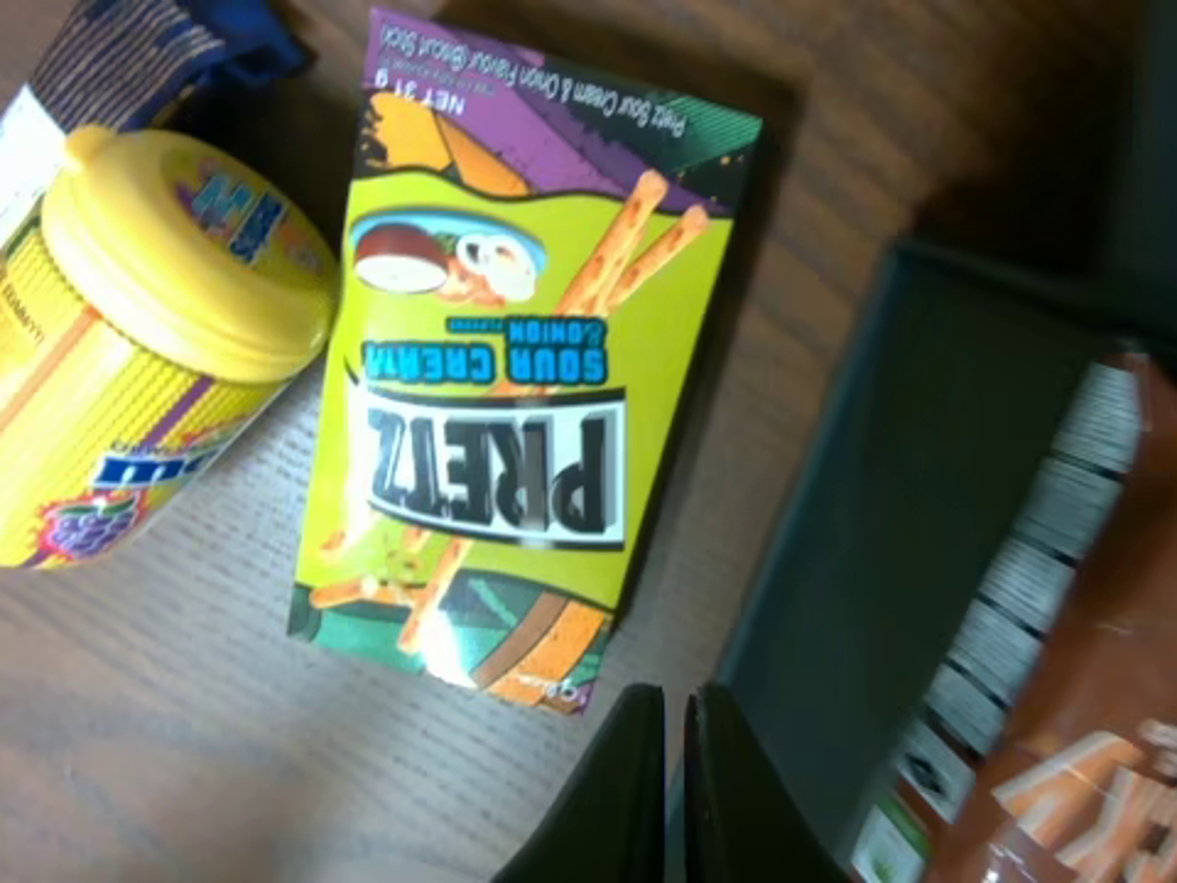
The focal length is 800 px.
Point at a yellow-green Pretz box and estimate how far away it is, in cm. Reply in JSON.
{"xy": [550, 182], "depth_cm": 16.0}
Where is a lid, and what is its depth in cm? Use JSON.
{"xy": [190, 253], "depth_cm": 14.7}
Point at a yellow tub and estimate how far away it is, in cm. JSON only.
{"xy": [136, 327], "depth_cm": 14.6}
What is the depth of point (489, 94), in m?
0.155
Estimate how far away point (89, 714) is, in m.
0.250
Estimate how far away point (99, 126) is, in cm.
15.5
